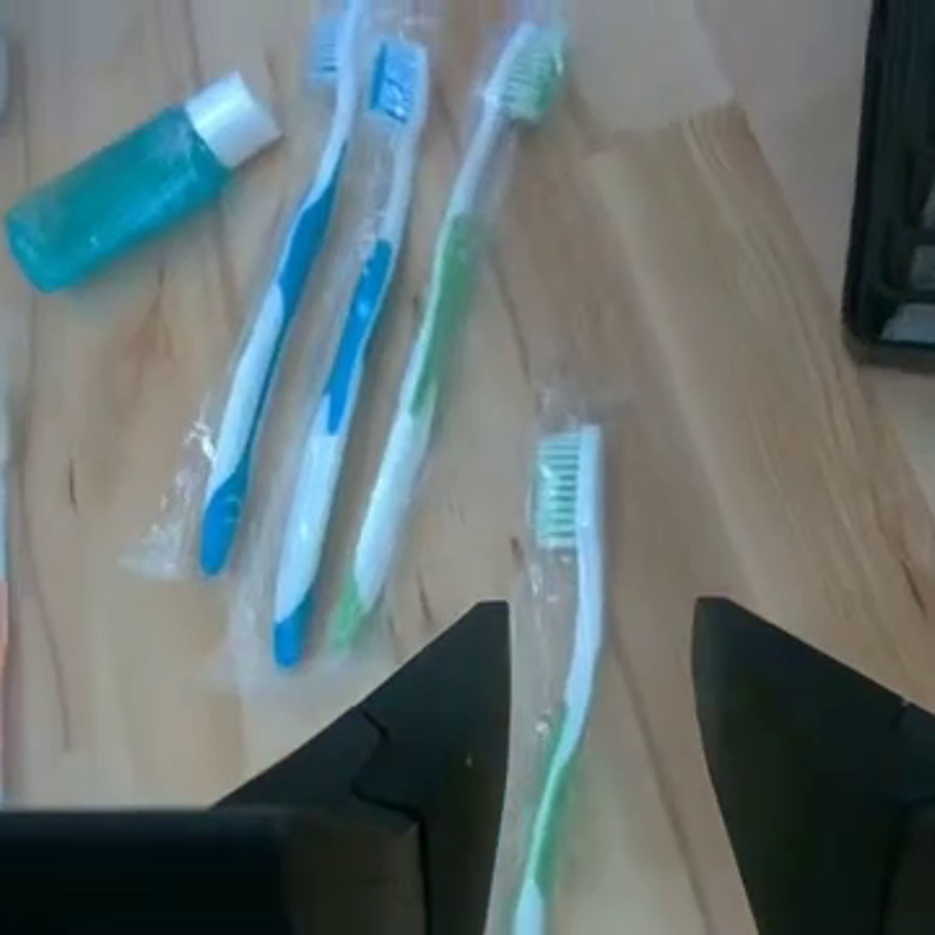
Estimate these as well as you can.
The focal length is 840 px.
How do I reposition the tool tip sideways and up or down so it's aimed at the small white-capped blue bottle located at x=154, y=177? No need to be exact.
You point straight at the small white-capped blue bottle located at x=154, y=177 after moving 5 in to the left and 2 in up.
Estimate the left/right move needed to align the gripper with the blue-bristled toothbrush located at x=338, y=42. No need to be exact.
Lining my fingers up with the blue-bristled toothbrush located at x=338, y=42 takes a sideways move of 3 in to the left.
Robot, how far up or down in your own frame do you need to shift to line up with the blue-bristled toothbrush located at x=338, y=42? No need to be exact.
To line the gripper up with the blue-bristled toothbrush located at x=338, y=42 in its own frame, it must move 4 in up.
